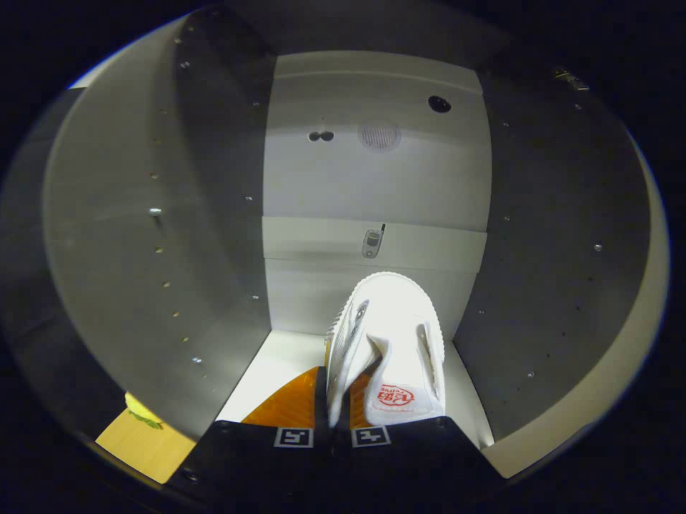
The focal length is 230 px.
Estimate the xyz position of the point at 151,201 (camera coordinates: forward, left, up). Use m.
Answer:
(0.127, 0.142, 0.050)

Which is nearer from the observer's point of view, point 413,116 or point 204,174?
point 204,174

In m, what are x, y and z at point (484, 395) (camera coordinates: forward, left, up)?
(0.226, -0.201, -0.218)

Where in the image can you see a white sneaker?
(388,335)

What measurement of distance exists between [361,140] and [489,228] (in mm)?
239

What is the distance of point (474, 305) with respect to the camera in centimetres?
32.8

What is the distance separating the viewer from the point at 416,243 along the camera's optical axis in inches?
12.84

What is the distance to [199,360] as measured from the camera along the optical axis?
0.185 meters

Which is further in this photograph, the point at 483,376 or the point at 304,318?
the point at 304,318

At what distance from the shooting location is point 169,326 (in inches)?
5.96

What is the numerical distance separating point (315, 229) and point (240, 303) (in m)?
0.158

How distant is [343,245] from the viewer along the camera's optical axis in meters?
0.337

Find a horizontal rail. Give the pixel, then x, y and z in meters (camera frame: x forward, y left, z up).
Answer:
(313,243), at (0.338, 0.043, 0.023)

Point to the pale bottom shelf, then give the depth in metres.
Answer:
(271, 363), 0.315 metres

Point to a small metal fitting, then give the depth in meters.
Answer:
(372,243), 0.331 meters

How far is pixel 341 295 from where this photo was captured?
363 mm

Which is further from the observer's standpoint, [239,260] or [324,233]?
[324,233]

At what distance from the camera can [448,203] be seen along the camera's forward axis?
0.311 m

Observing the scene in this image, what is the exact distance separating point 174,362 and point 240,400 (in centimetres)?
13.8

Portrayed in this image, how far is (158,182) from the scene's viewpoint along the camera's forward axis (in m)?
0.131

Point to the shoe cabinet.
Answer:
[106,235]

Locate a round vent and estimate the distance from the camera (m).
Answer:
[379,134], 0.288 m

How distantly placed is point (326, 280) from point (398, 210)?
6.32 inches
